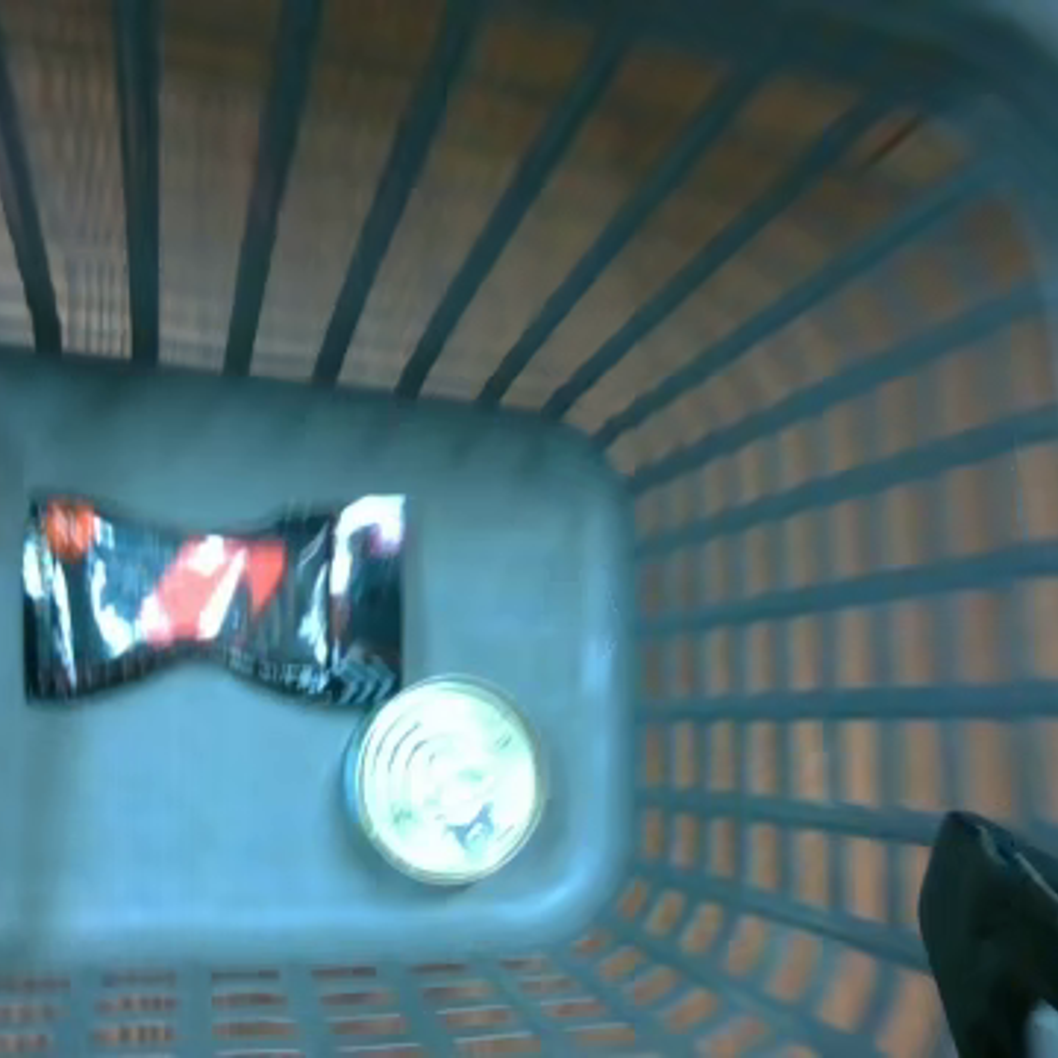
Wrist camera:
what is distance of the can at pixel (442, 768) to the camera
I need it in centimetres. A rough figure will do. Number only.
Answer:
37
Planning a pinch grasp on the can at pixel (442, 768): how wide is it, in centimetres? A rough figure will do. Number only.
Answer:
8
